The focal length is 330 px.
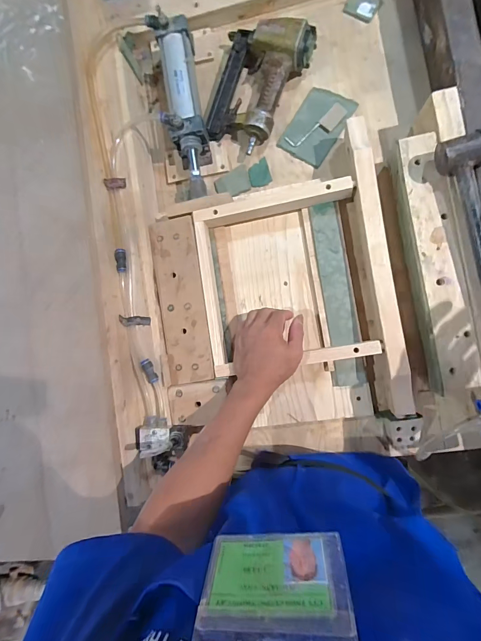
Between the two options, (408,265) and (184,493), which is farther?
(408,265)

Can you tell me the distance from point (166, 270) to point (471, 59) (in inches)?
22.71

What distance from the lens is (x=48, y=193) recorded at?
515 mm

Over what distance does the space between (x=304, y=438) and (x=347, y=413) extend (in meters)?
0.087

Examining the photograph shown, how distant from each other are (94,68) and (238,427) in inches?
25.67

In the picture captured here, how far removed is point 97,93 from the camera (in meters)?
0.573

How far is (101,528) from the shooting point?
1.524 ft

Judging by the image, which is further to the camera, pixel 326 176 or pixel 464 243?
pixel 326 176

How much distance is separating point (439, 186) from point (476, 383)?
12.11 inches

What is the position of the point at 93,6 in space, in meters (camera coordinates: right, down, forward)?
(-0.284, -0.607, 0.630)

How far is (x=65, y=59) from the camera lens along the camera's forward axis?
519mm

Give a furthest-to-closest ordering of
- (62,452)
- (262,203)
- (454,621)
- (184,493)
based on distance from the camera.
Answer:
1. (262,203)
2. (62,452)
3. (184,493)
4. (454,621)

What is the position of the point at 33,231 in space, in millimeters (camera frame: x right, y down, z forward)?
(-325, -140, 514)

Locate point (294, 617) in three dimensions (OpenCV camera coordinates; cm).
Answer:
(3.4, 18.9, 20.8)

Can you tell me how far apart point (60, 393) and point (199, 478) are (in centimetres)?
25.5

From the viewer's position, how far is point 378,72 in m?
0.600

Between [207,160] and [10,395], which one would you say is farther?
[207,160]

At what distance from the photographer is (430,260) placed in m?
0.505

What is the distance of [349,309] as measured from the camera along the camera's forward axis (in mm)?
562

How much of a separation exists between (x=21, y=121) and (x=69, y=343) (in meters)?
0.366

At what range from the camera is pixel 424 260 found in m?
0.504

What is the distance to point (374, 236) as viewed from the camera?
518 mm

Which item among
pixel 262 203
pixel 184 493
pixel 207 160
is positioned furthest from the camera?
pixel 207 160
